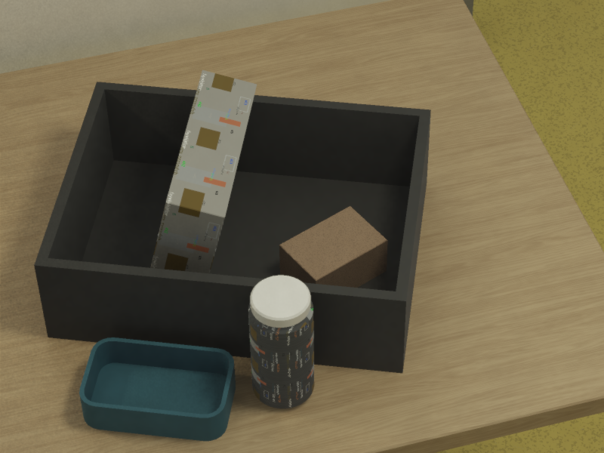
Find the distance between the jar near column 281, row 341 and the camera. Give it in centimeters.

171

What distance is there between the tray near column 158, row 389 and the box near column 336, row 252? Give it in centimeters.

25

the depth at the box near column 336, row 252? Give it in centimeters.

188

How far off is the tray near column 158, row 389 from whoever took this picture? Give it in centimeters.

181

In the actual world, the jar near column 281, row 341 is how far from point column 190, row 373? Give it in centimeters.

16

